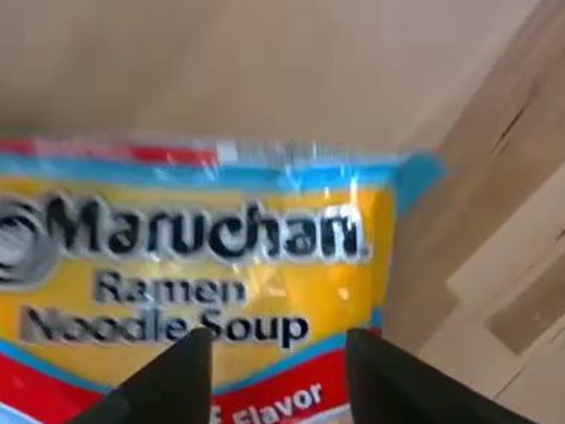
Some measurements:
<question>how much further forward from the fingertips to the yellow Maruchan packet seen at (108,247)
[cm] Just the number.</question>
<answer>1.5</answer>
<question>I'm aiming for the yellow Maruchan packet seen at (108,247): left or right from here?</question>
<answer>left</answer>
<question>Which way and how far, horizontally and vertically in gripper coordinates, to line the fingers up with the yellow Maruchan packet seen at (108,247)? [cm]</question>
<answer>left by 4.3, up by 2.0</answer>
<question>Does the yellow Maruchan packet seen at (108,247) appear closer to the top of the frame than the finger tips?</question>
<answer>yes</answer>
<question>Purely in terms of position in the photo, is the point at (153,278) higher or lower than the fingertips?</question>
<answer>higher</answer>
